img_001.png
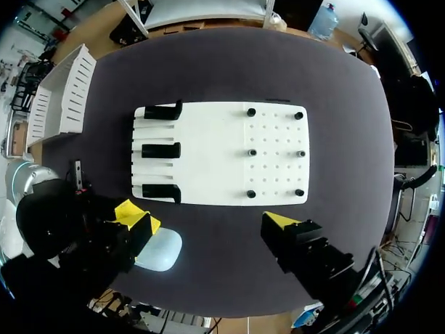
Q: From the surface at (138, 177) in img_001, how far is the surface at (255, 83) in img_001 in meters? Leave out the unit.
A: 0.256
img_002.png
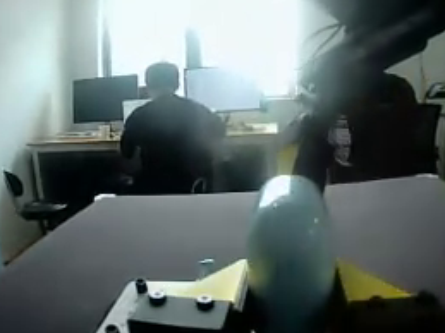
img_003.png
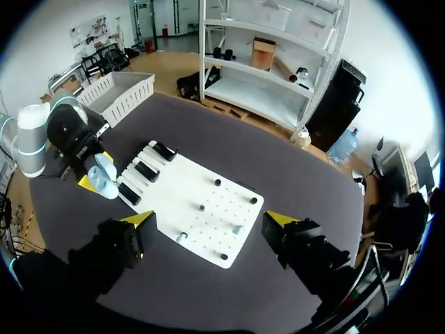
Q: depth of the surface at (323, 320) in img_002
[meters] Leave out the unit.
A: 0.096
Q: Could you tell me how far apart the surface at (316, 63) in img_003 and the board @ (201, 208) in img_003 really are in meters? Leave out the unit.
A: 1.680
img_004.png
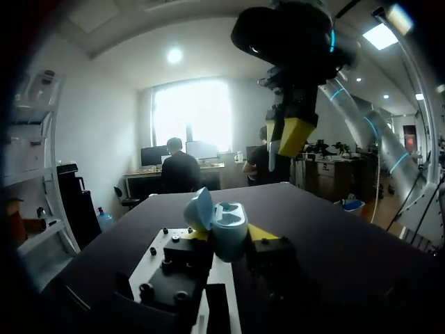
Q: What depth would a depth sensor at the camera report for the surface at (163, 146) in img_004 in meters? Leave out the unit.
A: 2.333
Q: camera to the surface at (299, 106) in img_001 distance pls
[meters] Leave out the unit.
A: 0.227
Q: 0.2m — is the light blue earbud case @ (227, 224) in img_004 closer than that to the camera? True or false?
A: true
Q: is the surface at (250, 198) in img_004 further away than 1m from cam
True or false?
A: false
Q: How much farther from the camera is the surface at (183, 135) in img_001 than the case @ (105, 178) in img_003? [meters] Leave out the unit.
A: 0.084
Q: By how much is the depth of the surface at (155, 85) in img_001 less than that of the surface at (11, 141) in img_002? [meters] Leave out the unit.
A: 1.867
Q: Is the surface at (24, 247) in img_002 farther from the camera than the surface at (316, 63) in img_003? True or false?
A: true
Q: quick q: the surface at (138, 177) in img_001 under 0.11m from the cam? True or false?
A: false
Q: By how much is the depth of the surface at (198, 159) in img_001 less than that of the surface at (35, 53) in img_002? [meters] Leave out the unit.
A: 2.060
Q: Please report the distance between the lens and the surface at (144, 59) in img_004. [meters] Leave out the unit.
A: 1.482
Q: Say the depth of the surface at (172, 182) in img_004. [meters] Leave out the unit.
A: 1.663
